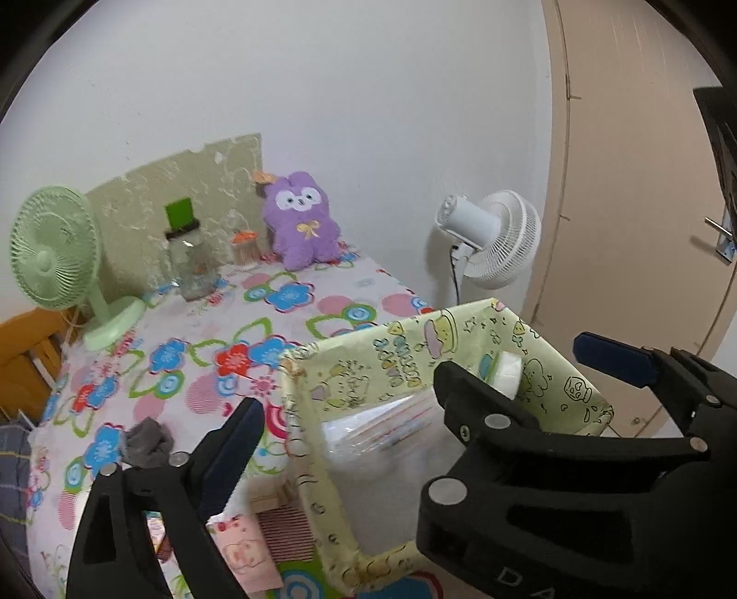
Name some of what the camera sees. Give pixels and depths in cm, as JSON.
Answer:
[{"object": "grey cloth wad", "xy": [145, 443], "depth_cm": 18.9}]

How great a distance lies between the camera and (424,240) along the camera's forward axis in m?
0.840

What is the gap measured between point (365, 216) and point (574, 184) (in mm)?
841

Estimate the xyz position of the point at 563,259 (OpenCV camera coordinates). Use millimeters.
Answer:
(800, -261, 966)

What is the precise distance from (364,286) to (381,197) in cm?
35.4

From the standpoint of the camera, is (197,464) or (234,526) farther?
(234,526)

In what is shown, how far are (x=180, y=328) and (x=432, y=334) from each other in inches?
15.88

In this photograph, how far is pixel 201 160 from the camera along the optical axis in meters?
0.447

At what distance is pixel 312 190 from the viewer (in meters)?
0.540

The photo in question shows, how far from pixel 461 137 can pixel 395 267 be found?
0.464 metres

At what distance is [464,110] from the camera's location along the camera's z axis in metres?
0.642

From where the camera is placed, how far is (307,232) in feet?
1.687

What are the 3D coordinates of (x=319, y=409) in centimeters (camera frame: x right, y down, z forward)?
(-4.5, 7.5, 23.3)

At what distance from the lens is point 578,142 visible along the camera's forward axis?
68.0 cm

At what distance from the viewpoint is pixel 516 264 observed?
623 millimetres

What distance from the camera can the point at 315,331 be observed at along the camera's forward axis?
0.377 meters

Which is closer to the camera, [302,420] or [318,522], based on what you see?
[318,522]

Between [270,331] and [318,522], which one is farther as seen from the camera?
[270,331]
